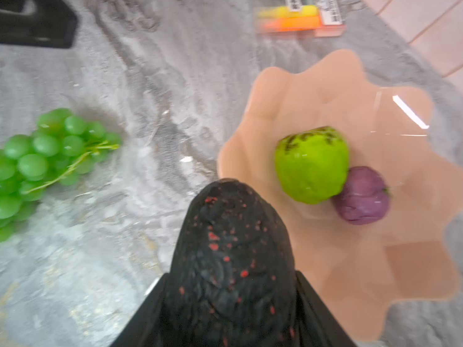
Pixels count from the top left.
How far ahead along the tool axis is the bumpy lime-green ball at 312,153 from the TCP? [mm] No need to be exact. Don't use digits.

One hundred twelve millimetres

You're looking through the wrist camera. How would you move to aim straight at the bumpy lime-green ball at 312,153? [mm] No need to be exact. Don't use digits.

Right seventy-nine millimetres, up ten millimetres

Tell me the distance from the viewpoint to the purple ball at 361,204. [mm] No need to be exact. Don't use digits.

Two hundred ten millimetres

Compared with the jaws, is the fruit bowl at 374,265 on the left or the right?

Right

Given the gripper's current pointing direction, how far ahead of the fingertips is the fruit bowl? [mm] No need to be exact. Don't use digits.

Eighty-six millimetres

